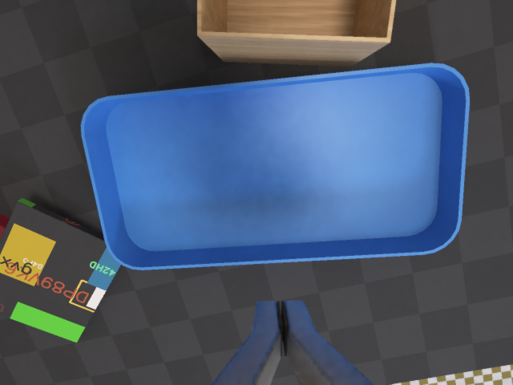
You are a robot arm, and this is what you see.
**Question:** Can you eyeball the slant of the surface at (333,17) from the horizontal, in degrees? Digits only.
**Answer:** 0

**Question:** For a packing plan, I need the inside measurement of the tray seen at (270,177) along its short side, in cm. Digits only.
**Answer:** 15

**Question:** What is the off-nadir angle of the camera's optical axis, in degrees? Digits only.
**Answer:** 15

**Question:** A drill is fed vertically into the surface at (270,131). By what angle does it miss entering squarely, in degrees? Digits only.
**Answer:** 0

